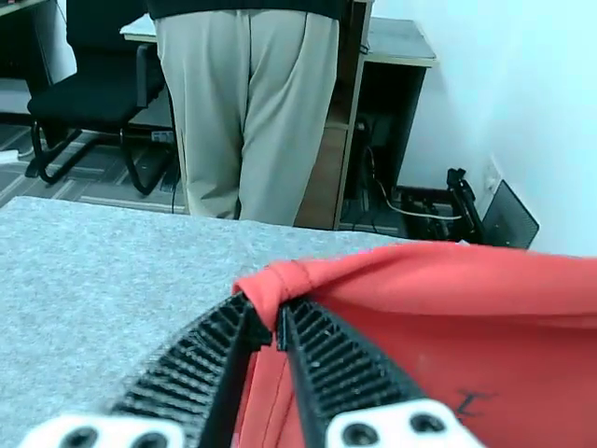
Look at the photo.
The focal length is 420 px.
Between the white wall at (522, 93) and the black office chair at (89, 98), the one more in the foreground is the white wall.
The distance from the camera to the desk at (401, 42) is 49 inches.
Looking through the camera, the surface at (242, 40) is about 29 inches away.
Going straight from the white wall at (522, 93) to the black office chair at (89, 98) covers 60 inches.
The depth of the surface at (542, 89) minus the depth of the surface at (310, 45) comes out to 10 inches.
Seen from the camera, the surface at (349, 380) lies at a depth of 4 inches.
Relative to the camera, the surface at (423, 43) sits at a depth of 49 inches.
